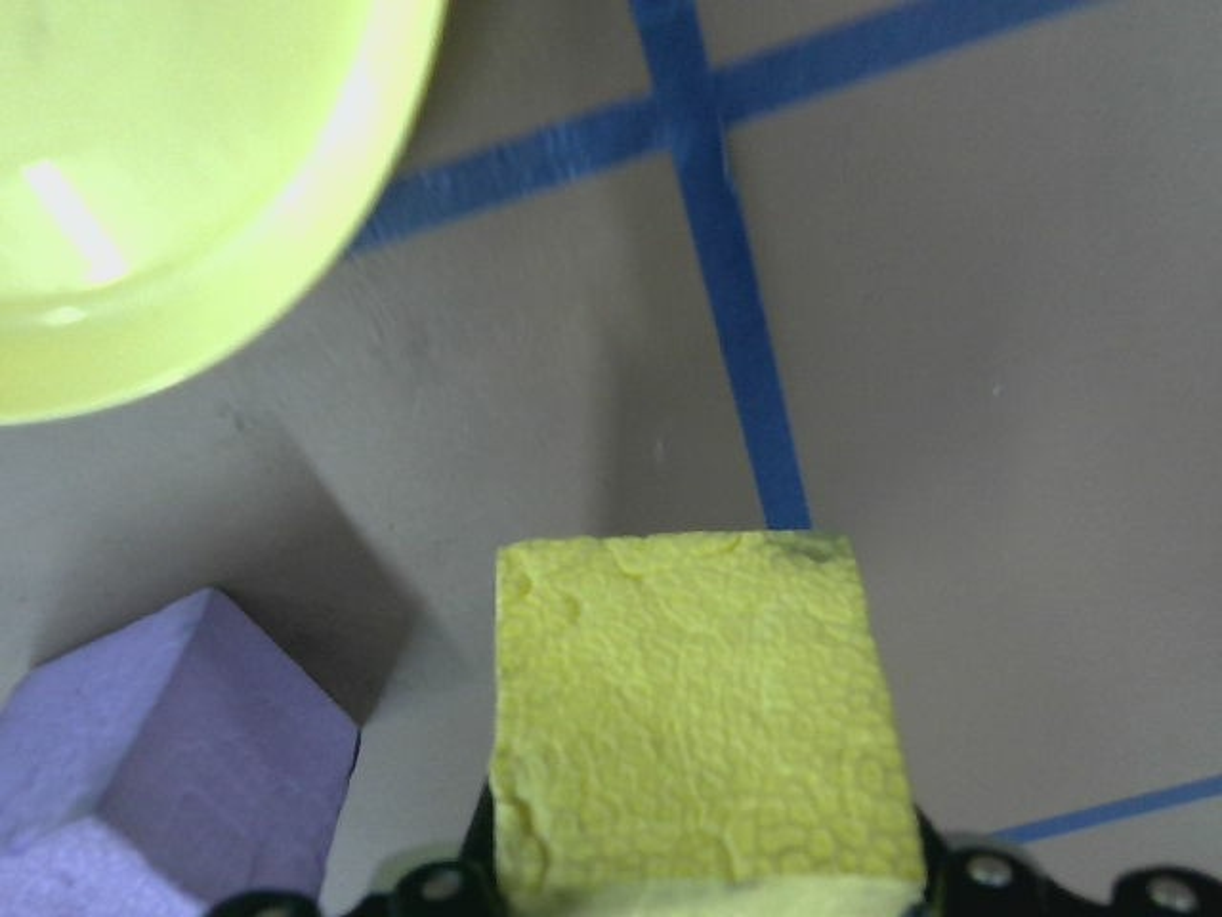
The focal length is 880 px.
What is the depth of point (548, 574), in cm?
13.6
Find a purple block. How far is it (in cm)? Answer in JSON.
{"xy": [176, 763], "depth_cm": 17.0}
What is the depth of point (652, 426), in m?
0.190
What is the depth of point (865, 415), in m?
0.192
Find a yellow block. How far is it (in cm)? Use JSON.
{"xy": [697, 759], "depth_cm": 11.7}
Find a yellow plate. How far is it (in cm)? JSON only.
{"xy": [197, 151], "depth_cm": 14.6}
